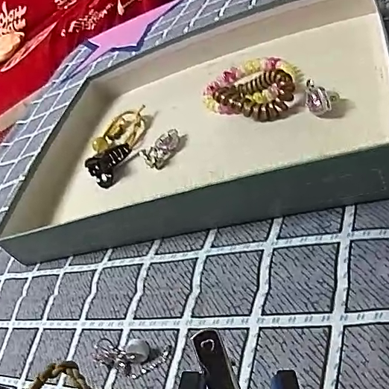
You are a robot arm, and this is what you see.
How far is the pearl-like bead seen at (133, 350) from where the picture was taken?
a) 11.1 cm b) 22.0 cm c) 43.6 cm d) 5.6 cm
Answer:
b
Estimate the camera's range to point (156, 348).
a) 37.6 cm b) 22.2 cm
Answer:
b
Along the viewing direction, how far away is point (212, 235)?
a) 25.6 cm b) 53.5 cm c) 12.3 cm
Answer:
a
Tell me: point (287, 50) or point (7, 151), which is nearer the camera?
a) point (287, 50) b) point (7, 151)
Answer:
a
